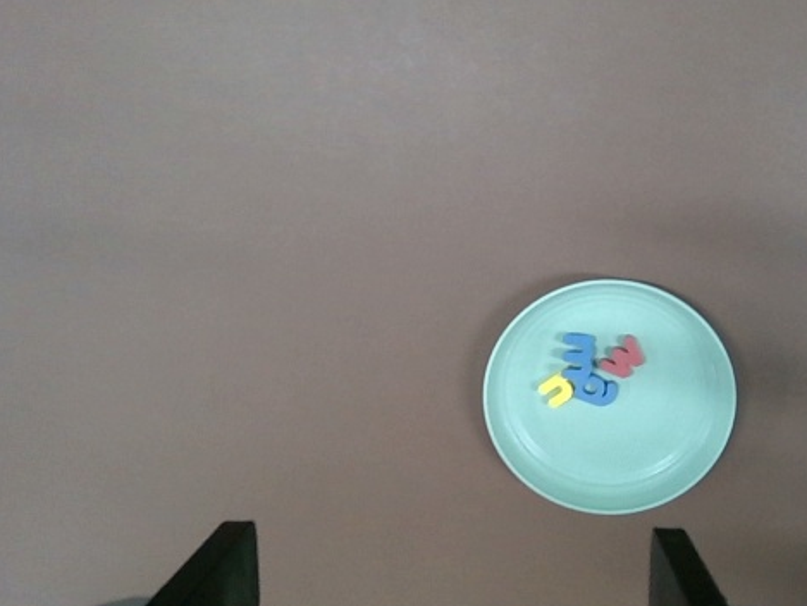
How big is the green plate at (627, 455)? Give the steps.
Physical span ≈ 19.8 cm
Opposite edges: (484, 396), (735, 396)
Span in pixels = 735 - 484 = 251 px
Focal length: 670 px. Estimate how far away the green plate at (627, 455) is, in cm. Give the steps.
Distance from the camera = focal length · physical span / span in pixels = 670 · 19.8 / 251 = 52.9 cm
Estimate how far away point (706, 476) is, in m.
0.563
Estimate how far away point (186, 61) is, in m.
0.528
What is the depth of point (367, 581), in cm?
62.7
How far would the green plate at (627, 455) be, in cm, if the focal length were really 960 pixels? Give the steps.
Distance from the camera = focal length · physical span / span in pixels = 960 · 19.8 / 251 = 75.7 cm
